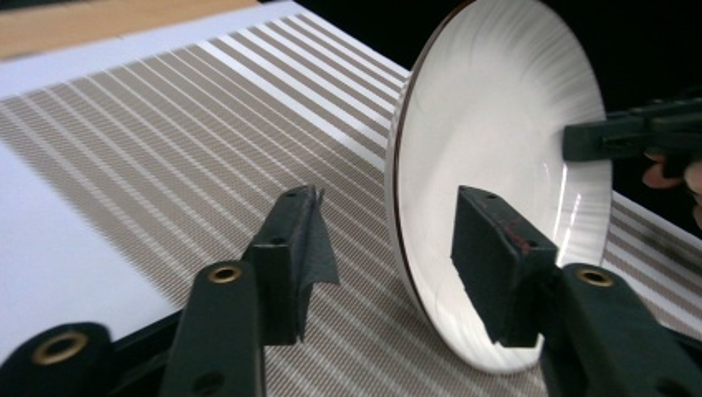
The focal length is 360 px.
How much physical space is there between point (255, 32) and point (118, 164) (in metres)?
0.192

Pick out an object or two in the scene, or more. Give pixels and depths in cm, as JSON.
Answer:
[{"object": "plate", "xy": [505, 124], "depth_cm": 20.8}]

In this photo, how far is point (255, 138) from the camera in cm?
24.2

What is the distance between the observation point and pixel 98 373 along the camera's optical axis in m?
0.052

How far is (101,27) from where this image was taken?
0.287 m

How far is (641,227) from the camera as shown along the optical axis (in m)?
0.287

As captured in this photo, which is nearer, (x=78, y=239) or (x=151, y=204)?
(x=78, y=239)

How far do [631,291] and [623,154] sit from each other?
0.629ft

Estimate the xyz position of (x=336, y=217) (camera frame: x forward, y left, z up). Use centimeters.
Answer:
(21.6, 0.8, -1.2)

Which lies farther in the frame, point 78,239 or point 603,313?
point 78,239

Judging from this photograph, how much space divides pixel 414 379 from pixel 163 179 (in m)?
0.170

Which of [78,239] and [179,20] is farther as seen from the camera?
[179,20]

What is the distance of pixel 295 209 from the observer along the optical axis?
9.0 cm

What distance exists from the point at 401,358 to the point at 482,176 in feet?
0.353

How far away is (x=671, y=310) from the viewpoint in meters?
0.236

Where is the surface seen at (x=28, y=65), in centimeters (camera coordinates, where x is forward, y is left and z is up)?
(23.3, 21.0, 8.7)

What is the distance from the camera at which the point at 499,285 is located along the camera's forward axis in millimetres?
79

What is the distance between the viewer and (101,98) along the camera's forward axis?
0.754ft
